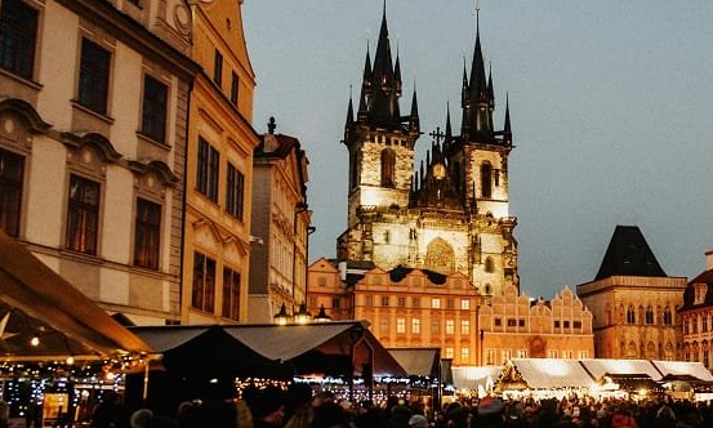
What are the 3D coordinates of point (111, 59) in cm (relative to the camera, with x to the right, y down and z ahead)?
(-534, -337, 1974)

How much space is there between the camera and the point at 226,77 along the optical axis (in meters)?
26.8

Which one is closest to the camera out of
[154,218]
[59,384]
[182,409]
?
[182,409]

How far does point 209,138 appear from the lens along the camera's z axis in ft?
80.3

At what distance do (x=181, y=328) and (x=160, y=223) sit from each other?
5.31 meters

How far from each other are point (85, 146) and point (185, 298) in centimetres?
491

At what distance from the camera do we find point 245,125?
2749 cm

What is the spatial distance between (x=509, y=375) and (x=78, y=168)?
88.8ft

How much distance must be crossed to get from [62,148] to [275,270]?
1886 cm

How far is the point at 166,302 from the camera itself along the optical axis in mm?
20753

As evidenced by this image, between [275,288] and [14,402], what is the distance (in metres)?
21.4

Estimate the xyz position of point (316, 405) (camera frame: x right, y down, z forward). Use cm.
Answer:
(-25, 128, 552)

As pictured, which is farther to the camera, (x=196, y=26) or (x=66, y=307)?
(x=196, y=26)

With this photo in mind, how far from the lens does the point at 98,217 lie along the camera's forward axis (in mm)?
18874

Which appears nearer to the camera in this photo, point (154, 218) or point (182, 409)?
point (182, 409)

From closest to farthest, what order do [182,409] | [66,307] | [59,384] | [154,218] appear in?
[182,409] < [66,307] < [59,384] < [154,218]

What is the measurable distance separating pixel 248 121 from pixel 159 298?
9.40 m

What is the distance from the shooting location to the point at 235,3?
28.5m

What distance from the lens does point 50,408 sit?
17.5 meters

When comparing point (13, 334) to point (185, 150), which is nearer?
point (13, 334)

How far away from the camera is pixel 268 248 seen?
3479cm

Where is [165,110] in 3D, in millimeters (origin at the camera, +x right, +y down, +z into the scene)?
(-4580, -2492, 21494)

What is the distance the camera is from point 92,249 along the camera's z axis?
18678 mm
